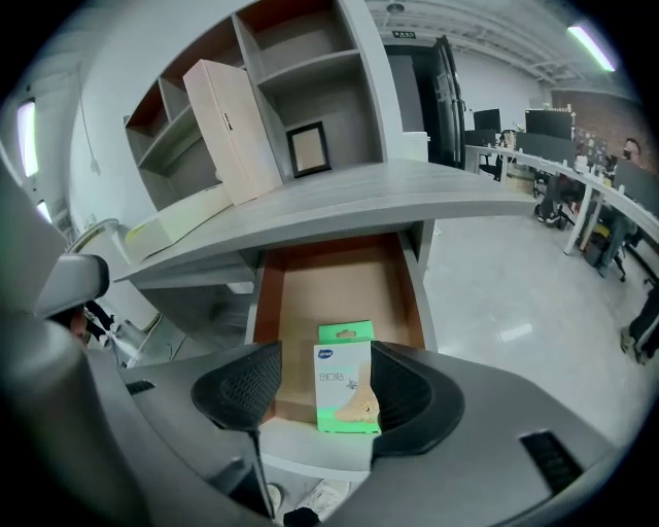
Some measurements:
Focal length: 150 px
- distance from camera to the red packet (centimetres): red packet not visible
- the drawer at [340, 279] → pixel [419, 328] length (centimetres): 11.3
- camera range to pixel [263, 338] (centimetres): 15.8
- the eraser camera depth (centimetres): eraser not found
